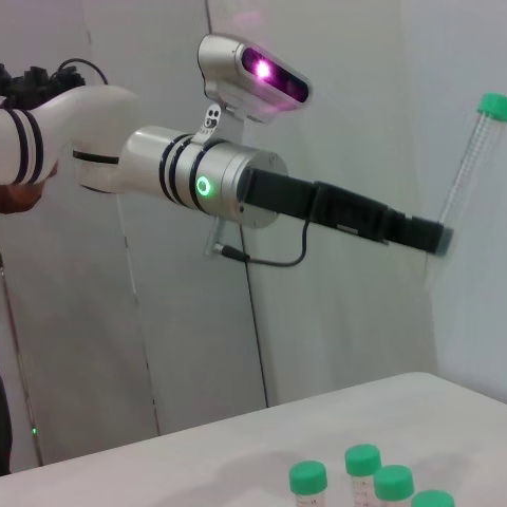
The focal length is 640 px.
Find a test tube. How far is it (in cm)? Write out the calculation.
Position in the image: (307, 474)
Opposite edges: (289, 483), (326, 483)
Apparent size = 326 - 289 = 37 px
Physical size ≈ 2.0 cm
Distance from the camera = focal length · physical size / apparent size = 640 · 2.0 / 37 = 34.6 cm
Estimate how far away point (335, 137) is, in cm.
133.9
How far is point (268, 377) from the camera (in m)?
1.93
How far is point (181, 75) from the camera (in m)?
1.77
